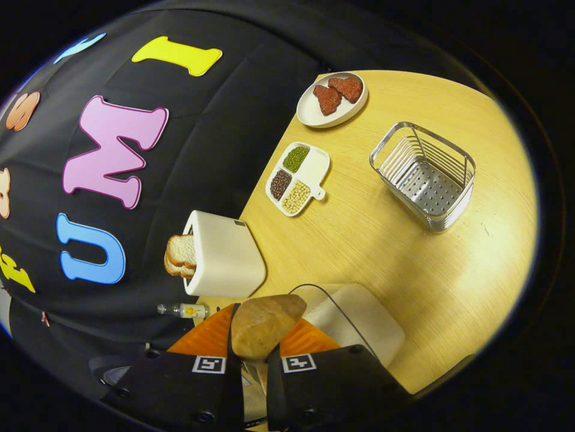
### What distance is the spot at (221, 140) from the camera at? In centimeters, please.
53 centimeters

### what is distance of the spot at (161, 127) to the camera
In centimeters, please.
41 centimeters

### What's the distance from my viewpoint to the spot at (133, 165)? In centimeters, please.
41 centimeters

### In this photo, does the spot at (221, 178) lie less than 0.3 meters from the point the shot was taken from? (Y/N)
N

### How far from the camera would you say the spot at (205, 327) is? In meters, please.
0.09 meters

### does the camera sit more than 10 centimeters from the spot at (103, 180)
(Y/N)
Y

